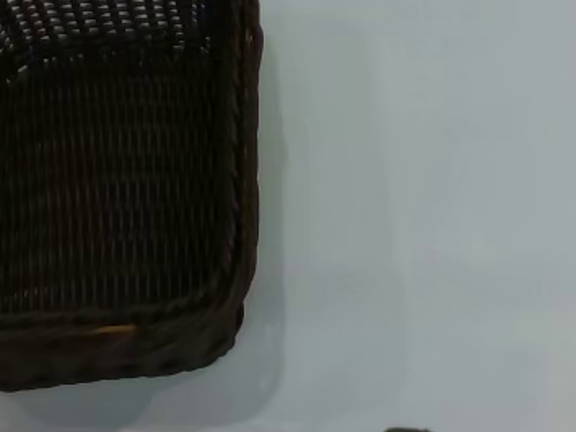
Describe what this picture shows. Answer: A dark brown woven basket, partly out of frame on the left, sits on a plain pale surface.
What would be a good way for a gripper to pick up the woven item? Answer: Grip it firmly by its raised rim and lift it gently so the weave isn't damaged.
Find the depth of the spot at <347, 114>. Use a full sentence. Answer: Looking through the camera, the spot at <347, 114> is about 66.8 cm away.
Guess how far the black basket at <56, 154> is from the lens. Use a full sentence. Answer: The picture puts the black basket at <56, 154> at a depth of 64.8 cm.
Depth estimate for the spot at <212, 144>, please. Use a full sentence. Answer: The distance from the camera to the spot at <212, 144> is 65.1 cm.
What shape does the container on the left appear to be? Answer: Rectangular with rounded corners
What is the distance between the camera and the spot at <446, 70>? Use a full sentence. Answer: The range from the camera to the spot at <446, 70> is 68.9 cm.
